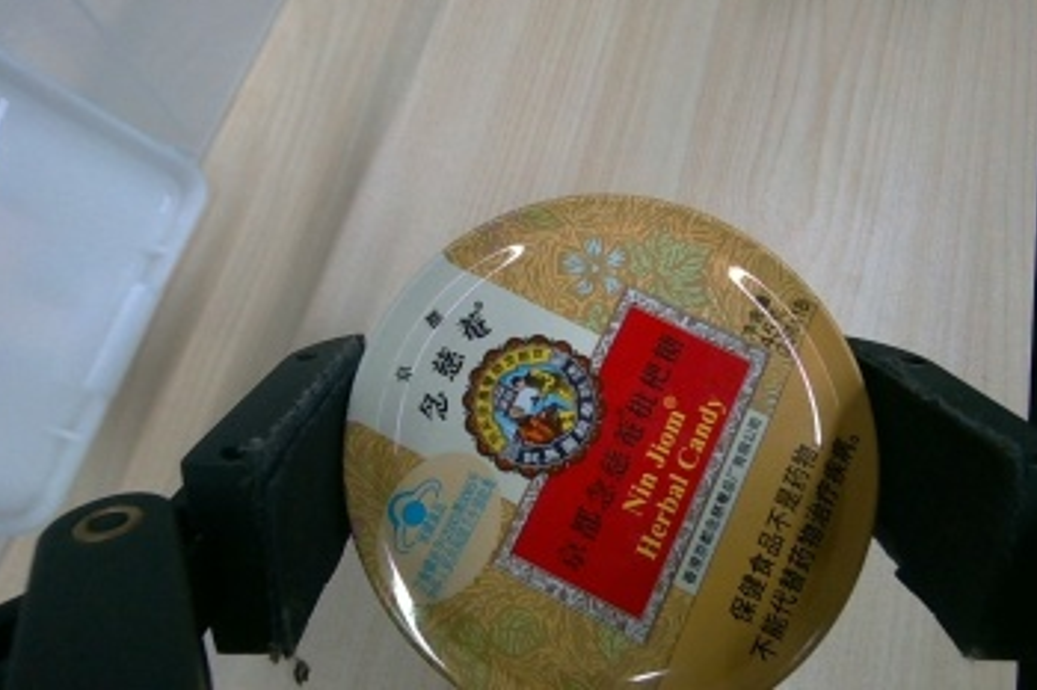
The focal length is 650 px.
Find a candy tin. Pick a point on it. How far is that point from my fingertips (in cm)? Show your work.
Where the fingertips would meet: pixel (597, 377), depth ≈ 11.4 cm
Candy tin: pixel (614, 448), depth ≈ 7.9 cm
Ahead = object depth - fingertip depth = 7.9 - 11.4 = -3.5 cm
Right of the fingertips ≈ -0.1 cm
Down from the fingertips ≈ 0.6 cm
Distance = √(ahead² + right² + down²) = √((-3.5)² + (-0.1)² + 0.6²) = 3.6 cm
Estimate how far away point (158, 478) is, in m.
0.16
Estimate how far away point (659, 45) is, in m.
0.20
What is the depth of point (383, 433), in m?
0.08
